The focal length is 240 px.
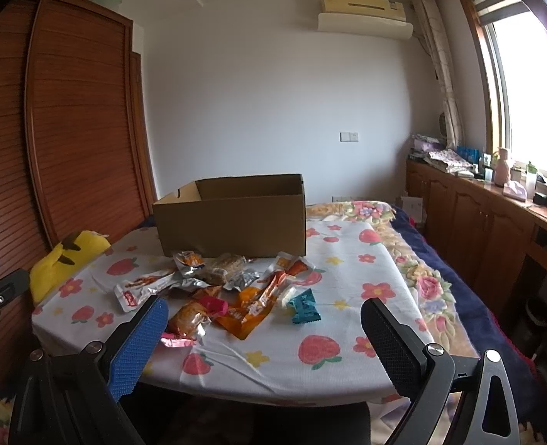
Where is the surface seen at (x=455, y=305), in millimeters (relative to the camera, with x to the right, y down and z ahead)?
(604, 265, 579)

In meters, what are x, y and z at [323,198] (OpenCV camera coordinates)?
(0.479, -0.231, 2.233)

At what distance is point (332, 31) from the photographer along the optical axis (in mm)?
1609

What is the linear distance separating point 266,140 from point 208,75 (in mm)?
852

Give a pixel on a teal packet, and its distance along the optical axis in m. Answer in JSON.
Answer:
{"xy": [303, 306], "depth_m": 0.295}

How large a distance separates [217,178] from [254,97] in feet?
5.32

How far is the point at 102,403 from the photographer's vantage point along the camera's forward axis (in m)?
0.04

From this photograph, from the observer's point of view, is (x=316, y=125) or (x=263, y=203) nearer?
(x=263, y=203)

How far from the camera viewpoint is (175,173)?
224.7cm

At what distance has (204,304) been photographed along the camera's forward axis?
11.75 inches

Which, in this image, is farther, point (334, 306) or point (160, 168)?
point (160, 168)

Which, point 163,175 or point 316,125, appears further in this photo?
point 163,175

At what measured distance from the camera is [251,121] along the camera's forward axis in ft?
6.60

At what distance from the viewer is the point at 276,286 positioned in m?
0.34

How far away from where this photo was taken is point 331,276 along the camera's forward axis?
1.265ft

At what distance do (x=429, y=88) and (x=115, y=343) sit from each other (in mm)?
2656

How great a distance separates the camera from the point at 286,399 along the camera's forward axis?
0.19m

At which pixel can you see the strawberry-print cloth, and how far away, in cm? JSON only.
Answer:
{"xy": [309, 352], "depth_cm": 24.3}
